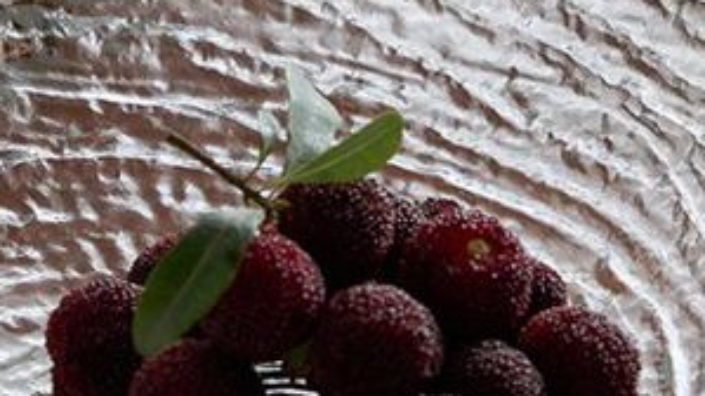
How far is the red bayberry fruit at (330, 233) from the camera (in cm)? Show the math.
Opposite edges: (276, 225), (399, 225)
True span ≈ 2.8 cm
Apparent span = 399 - 276 = 123 px
Focal length ≈ 3630 px
Depth = focal length * true span / apparent span = 3630 * 2.8 / 123 = 82.6 cm
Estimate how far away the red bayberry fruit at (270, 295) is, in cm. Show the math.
Opposite edges: (294, 242), (227, 353)
True span ≈ 2.8 cm
Apparent span = sqrt((294 - 227)^2 + (353 - 242)^2) = 130 px
Depth = focal length * true span / apparent span = 3630 * 2.8 / 130 = 78.2 cm
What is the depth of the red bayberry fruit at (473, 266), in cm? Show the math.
Opposite edges: (398, 273), (533, 273)
True span ≈ 3.0 cm
Apparent span = 533 - 398 = 135 px
Depth = focal length * true span / apparent span = 3630 * 3.0 / 135 = 80.7 cm
